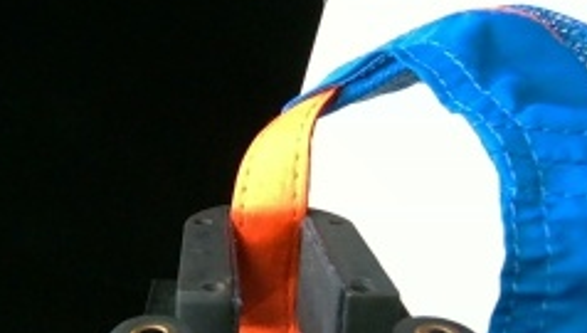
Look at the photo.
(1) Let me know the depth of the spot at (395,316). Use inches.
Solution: 3.0 inches.
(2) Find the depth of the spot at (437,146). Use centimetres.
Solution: 49.4 centimetres.
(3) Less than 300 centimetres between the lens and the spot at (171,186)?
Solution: Yep.
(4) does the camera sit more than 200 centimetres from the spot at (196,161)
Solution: Nope.
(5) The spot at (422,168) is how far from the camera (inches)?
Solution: 19.7 inches.
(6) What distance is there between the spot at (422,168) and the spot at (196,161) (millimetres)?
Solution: 826 millimetres.
